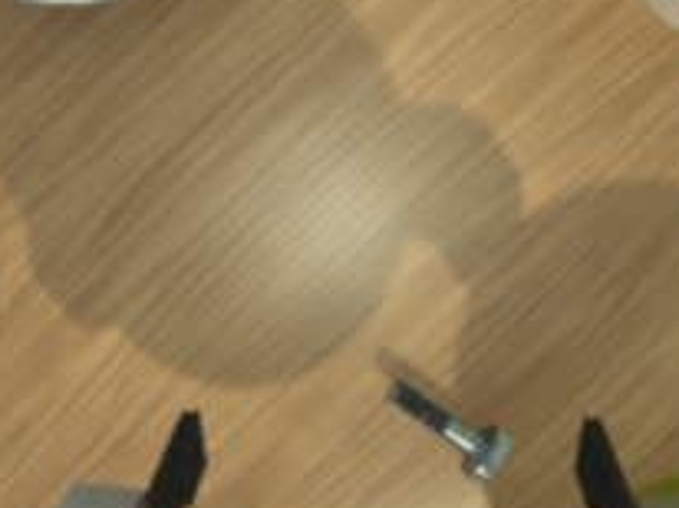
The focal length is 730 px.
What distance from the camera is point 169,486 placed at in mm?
126

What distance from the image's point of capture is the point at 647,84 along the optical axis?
16.7 cm

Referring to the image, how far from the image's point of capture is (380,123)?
167 millimetres

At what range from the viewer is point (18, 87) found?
6.41 inches

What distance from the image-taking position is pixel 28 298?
0.552 ft

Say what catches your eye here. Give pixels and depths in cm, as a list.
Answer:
- bolt (479,446): 16.5 cm

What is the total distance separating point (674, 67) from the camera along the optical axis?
167 mm

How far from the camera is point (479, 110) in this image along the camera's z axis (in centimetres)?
16.7
